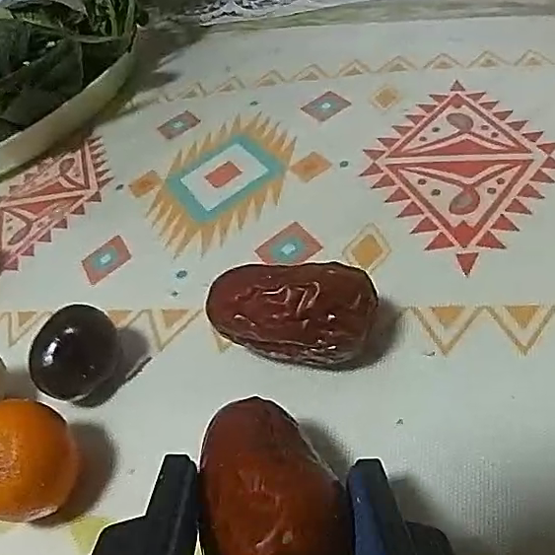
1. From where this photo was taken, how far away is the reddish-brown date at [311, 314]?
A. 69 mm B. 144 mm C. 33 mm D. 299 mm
B
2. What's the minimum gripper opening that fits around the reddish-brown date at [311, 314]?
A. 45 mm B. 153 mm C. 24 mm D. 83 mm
C
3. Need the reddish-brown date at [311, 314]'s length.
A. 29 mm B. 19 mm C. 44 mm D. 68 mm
C
